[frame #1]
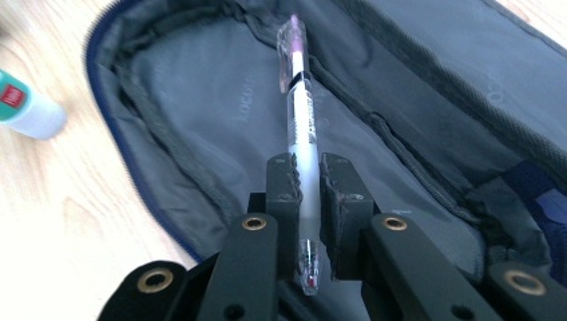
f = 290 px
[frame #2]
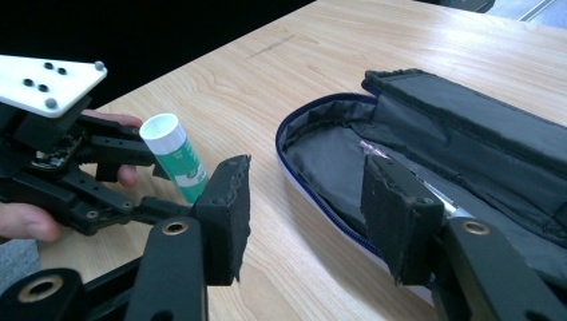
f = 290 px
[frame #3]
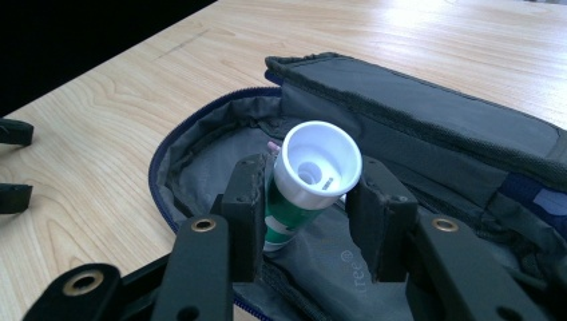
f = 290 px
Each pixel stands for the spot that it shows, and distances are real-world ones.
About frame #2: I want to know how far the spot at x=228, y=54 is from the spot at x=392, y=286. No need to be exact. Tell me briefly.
Approximately 0.39m.
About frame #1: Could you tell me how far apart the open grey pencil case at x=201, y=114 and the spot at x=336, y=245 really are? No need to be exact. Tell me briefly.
Roughly 0.11m.
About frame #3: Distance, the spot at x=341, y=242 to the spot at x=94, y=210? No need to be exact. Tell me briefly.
approx 0.19m
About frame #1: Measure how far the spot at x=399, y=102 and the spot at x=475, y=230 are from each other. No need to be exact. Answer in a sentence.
That's roughly 0.07m.
